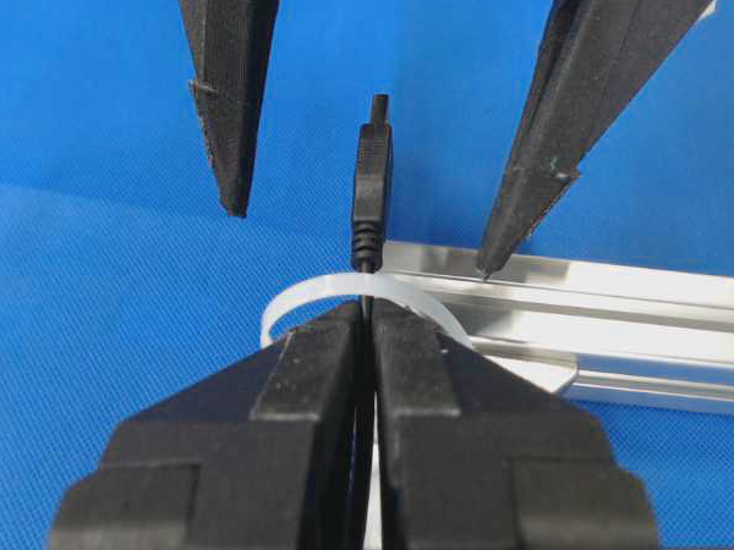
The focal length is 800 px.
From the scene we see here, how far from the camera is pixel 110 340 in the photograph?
0.224 m

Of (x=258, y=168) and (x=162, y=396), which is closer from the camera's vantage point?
(x=162, y=396)

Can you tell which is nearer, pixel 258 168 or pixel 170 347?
pixel 170 347

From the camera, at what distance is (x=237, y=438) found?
8.7 cm

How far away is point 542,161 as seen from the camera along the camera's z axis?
0.436 feet

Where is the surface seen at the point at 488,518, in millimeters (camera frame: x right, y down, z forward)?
(12, 24, 77)

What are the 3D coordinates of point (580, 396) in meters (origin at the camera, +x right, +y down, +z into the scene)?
(0.059, 0.033, 0.217)

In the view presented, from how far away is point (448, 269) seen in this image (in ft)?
0.680

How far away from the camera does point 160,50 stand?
0.290m

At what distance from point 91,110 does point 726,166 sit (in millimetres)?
219

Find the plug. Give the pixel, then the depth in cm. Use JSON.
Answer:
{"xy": [370, 179], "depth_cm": 15.0}

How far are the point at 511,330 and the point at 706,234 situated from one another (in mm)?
97

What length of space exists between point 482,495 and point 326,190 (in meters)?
0.188

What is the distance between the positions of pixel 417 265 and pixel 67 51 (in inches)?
6.45

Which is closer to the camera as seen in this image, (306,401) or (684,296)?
(306,401)

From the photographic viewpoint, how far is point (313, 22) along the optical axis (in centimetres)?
30.3

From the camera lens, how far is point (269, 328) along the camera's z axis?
15.0 centimetres

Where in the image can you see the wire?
(365, 289)

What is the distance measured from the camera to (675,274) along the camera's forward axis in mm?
210
